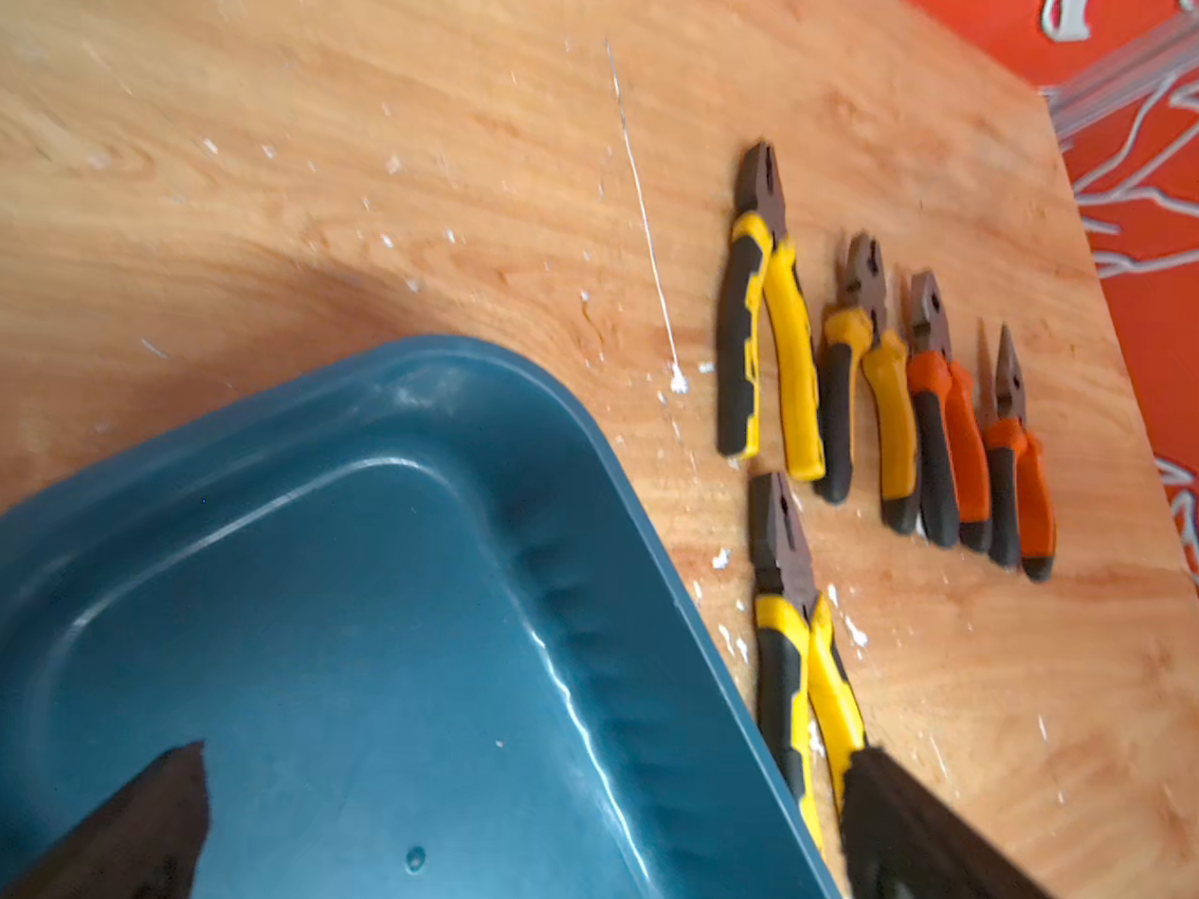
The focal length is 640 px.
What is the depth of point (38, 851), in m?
0.146
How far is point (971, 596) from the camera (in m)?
0.362
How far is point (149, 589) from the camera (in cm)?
17.1
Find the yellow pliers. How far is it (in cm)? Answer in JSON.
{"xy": [805, 689], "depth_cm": 26.4}
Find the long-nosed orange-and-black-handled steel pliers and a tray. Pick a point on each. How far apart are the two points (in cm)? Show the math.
Long-nosed orange-and-black-handled steel pliers: at (1013, 452), depth ~ 39.2 cm
Tray: at (363, 583), depth ~ 19.8 cm
Offset across the image ~ 35.6 cm
Depth offset = 39.2 - 19.8 = 19.4 cm
Total distance = sqrt(offset across the image**2 + depth offset**2) = sqrt(35.6**2 + 19.4**2) = 40.5 cm
